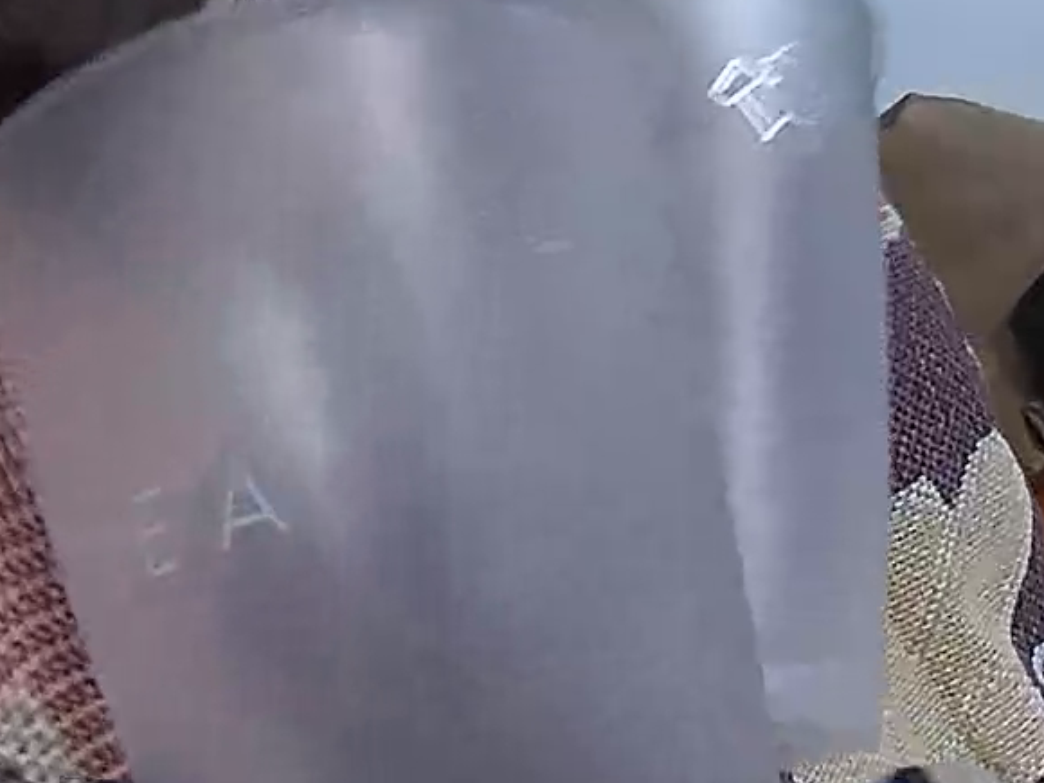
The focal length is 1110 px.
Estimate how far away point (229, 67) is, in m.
0.09
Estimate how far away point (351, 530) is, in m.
0.09
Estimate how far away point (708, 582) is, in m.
0.11
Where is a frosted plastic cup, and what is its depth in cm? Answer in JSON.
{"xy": [341, 288], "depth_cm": 9.1}
